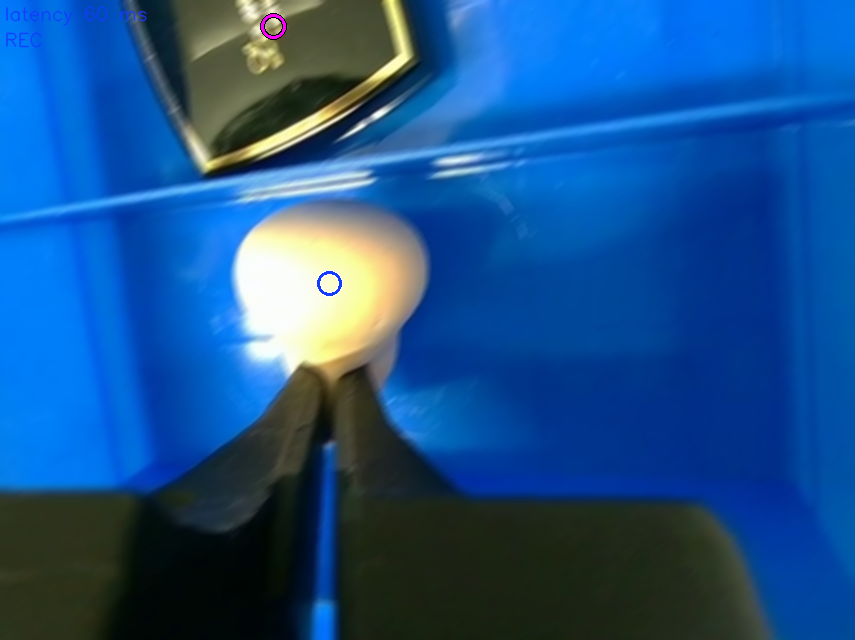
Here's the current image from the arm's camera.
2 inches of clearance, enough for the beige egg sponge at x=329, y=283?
yes
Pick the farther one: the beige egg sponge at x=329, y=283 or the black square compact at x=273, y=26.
the black square compact
